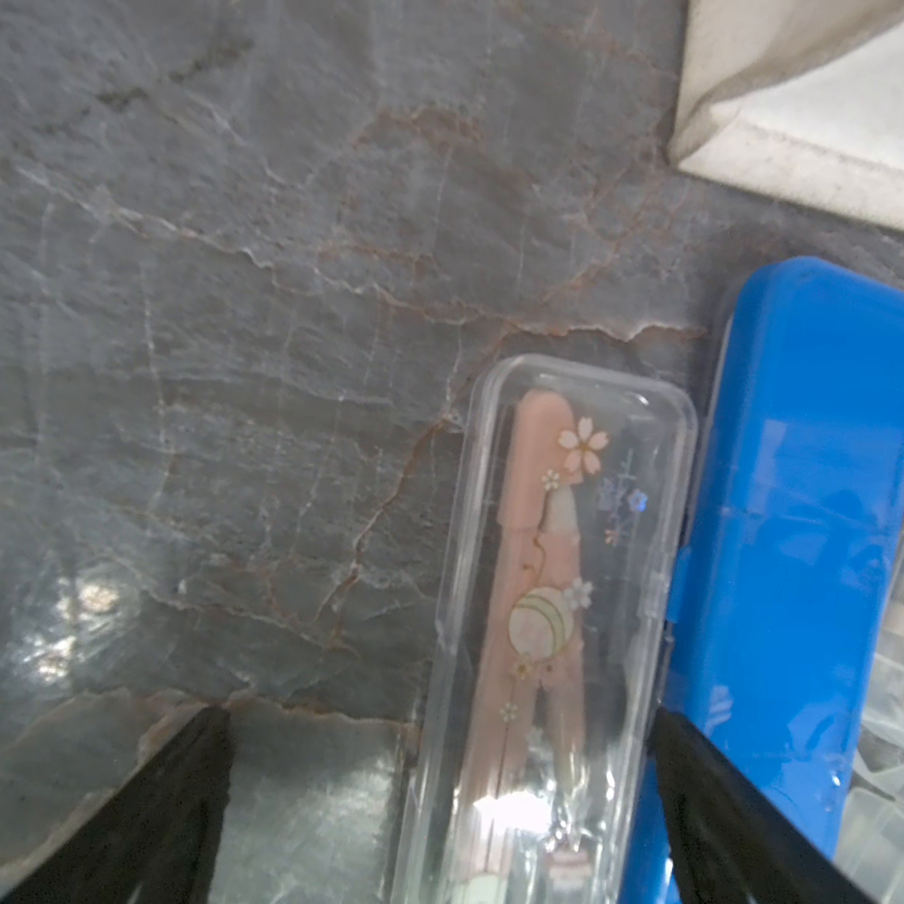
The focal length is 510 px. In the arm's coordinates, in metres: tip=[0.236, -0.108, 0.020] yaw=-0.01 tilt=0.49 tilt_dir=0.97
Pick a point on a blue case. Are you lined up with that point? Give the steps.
Blue case: at (798, 532)
Where the gripper would land: (423, 698)
Error right in the image: about 0.077 m
Error up in the image: about 0.032 m
Image right, in the arm's axes = (cos(yaw), sin(yaw)) = (cos(-0.01), sin(-0.01)) = (1.000, -0.010)
Image up, in the arm's axes = (-sin(yaw), cos(yaw)) = (0.010, 1.000)
Move = error right * image right + error up * image up = 0.077 * (1.000, -0.010) + 0.032 * (0.010, 1.000) = (0.077, 0.031) m
Target = tip + move = (0.236, -0.108) + (0.077, 0.031) = (0.313, -0.077) m
Distance to move = sqrt(0.077^2 + 0.031^2) = 0.083 m
Lined up (within 0.02 m)? 0.083 >= 0.02, so no
